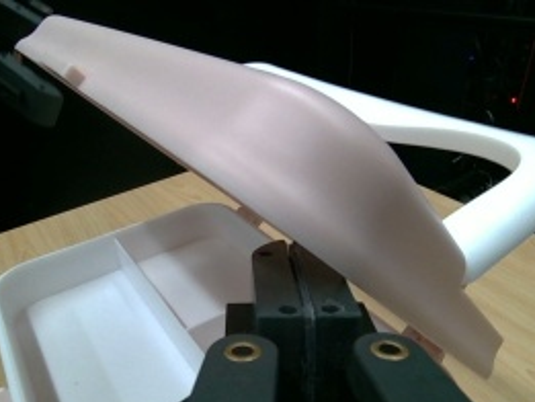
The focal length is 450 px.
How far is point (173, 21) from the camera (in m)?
1.140
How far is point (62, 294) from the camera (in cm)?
28.1
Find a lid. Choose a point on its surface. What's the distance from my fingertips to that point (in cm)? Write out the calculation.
Where the fingertips would meet: at (288, 271), depth ≈ 11.2 cm
Lid: at (351, 185), depth ≈ 7.9 cm
Forward = object depth - fingertip depth = 7.9 - 11.2 = -3.3 cm
Right of the fingertips ≈ 0.9 cm
Down from the fingertips ≈ -1.7 cm
Total distance = sqrt(forward^2 + right^2 + down^2) = sqrt((-3.3)^2 + 0.9^2 + (-1.7)^2) = 3.8 cm
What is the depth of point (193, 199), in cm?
59.8
